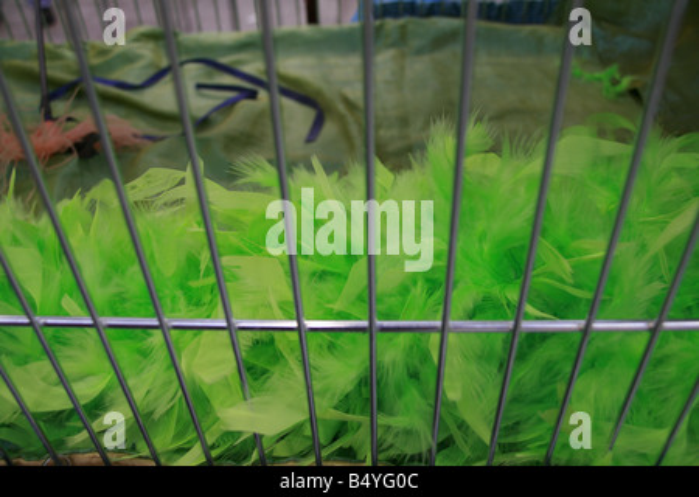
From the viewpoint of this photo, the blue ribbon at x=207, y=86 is 93.7 cm away.
